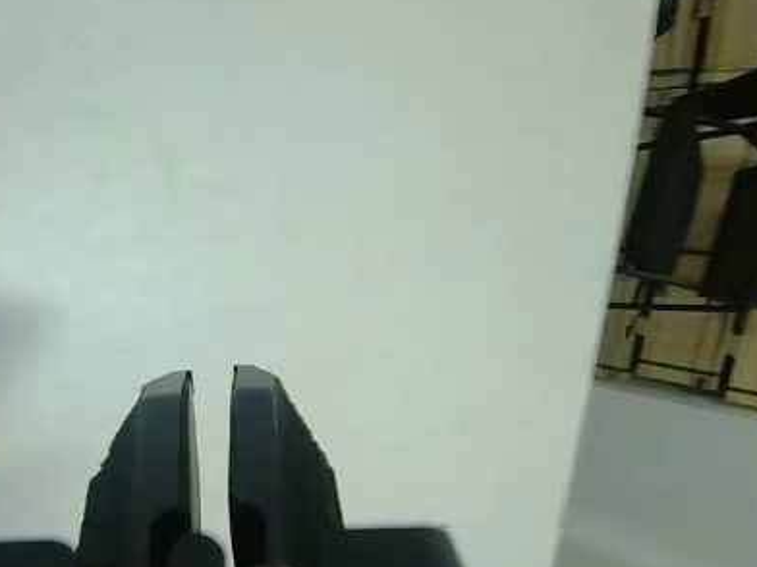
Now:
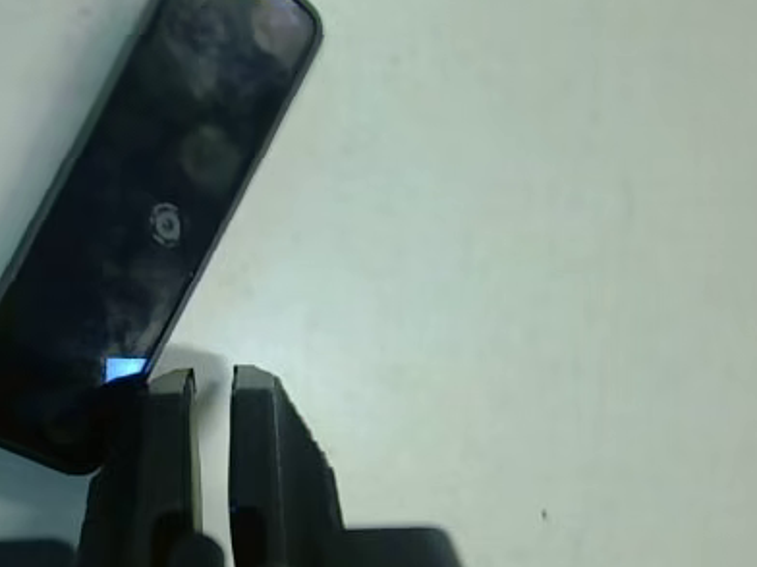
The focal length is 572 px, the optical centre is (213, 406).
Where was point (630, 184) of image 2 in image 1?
[167, 140]
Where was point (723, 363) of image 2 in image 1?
[316, 289]
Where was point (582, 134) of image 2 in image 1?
[87, 96]
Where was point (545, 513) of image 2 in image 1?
hidden
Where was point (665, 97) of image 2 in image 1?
[191, 33]
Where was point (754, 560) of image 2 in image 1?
[383, 438]
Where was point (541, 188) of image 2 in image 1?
[49, 167]
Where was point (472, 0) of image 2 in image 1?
out of view
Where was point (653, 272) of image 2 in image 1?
[218, 225]
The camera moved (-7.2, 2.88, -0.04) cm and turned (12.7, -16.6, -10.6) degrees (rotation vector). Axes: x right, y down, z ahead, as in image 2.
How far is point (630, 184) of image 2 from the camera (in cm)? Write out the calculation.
In image 1: (167, 140)
Lens distortion: small
Without the rotation = (167, 140) rotated by (-12.7, 16.6, 10.6) degrees = (368, 288)
Parallax in x = 368 - 630 = -262 px
Pixels from centre = 368 - 213 = 155 px
Depth = (focal length · move right - pixels from centre · move ahead) / parallax = (572 · (-7.2) - 155 · (-0.04)) / (-262) = (-4118.4 - (-6.2)) / (-262) = -4112.2 / (-262) = 15.7 cm
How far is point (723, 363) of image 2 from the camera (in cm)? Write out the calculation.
In image 1: (316, 289)
Lens distortion: small
Without the rotation = (316, 289) rotated by (-12.7, 16.6, 10.6) degrees = (508, 451)
Parallax in x = 508 - 723 = -215 px
Pixels from centre = 508 - 213 = 295 px
Depth = (focal length · move right - pixels from centre · move ahead) / parallax = (572 · (-7.2) - 295 · (-0.04)) / (-215) = (-4118.4 - (-11.8)) / (-215) = -4106.6 / (-215) = 19.1 cm
